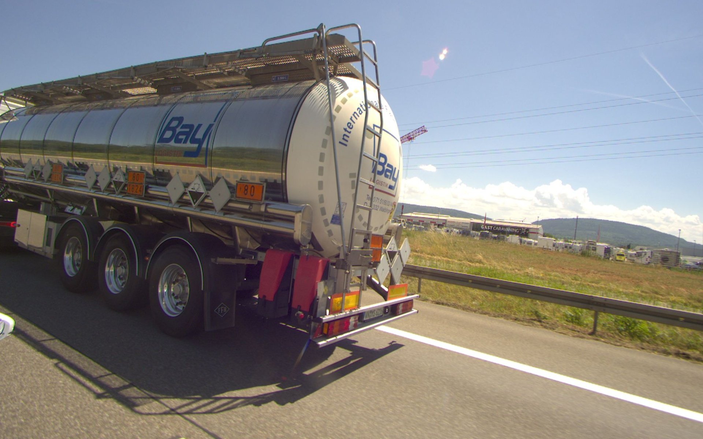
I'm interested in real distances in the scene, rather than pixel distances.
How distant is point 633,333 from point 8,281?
40.8ft

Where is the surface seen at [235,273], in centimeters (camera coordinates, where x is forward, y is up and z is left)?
(364, -43, 118)

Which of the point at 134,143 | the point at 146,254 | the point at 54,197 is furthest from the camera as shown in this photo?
the point at 54,197

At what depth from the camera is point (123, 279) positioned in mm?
4753

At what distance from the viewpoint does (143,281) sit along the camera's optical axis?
14.9 ft

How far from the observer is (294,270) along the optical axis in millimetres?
3929

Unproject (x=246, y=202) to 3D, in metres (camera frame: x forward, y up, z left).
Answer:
(3.73, 0.27, 1.11)

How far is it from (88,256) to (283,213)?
12.3ft

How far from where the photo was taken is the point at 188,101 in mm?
5724

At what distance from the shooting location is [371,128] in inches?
126

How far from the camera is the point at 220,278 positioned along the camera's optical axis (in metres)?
3.77

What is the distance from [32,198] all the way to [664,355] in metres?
13.4

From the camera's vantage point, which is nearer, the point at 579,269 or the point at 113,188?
the point at 113,188

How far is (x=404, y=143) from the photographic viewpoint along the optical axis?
3.15 metres

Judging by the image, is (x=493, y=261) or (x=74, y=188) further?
(x=493, y=261)

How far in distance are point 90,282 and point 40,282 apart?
64.3 inches

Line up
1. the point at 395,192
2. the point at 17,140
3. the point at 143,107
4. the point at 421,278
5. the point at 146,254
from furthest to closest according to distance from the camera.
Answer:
the point at 17,140, the point at 143,107, the point at 146,254, the point at 395,192, the point at 421,278

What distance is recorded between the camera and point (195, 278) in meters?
4.09

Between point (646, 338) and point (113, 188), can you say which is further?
point (646, 338)

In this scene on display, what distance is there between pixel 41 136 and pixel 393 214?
7299mm

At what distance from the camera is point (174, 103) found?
592cm

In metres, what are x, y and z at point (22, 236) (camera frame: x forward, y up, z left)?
(7.11, -0.13, 6.51)

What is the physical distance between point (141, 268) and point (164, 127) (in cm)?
176
